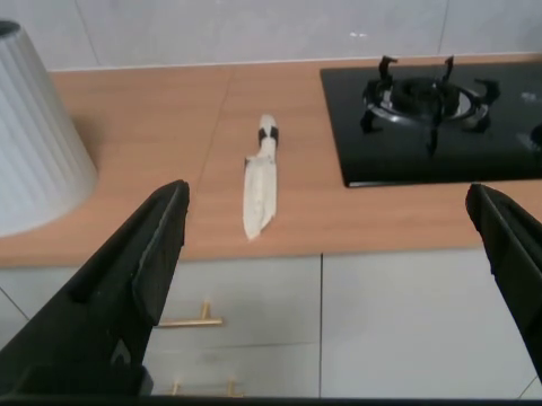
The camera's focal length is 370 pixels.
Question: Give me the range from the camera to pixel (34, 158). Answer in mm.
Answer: Approximately 419 millimetres.

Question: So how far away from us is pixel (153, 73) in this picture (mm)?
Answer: Approximately 817 millimetres.

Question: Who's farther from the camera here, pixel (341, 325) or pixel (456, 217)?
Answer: Pixel (341, 325).

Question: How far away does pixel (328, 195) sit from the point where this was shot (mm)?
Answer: Approximately 463 millimetres.

